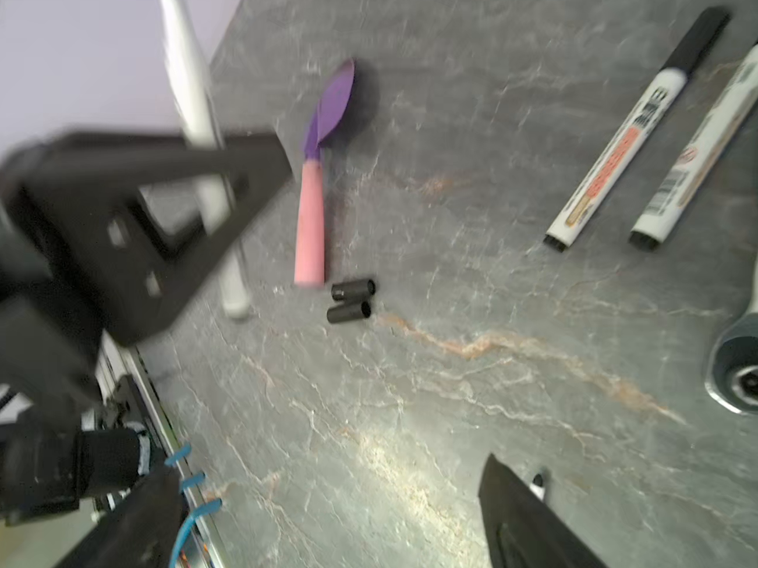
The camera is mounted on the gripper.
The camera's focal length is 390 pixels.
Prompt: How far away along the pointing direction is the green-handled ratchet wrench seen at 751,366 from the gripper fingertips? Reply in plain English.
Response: Only counting the approach direction, the green-handled ratchet wrench seen at 751,366 is forward of the fingertip plane by 6 cm.

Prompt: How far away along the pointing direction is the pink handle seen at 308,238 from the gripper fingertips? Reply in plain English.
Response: Only counting the approach direction, the pink handle seen at 308,238 is forward of the fingertip plane by 24 cm.

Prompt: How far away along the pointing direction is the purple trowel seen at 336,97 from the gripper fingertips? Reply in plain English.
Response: Only counting the approach direction, the purple trowel seen at 336,97 is forward of the fingertip plane by 30 cm.

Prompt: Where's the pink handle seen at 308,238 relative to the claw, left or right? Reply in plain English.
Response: Relative to the end effector, the pink handle seen at 308,238 falls on the left.

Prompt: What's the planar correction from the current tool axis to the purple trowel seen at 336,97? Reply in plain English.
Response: The in-plane displacement from the gripper axis to the purple trowel seen at 336,97 amounts to 1 cm to the right and 6 cm up.

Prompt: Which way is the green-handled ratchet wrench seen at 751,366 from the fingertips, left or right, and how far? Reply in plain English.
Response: The horizontal offset in the image from the tool tip to the green-handled ratchet wrench seen at 751,366 is 17 cm to the right.

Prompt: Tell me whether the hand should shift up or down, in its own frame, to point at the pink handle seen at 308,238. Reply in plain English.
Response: To aim directly at the pink handle seen at 308,238, the end effector must shift, in its own frame, down.

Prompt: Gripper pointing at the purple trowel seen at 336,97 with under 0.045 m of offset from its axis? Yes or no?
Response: no

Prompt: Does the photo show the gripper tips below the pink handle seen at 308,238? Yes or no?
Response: Yes.

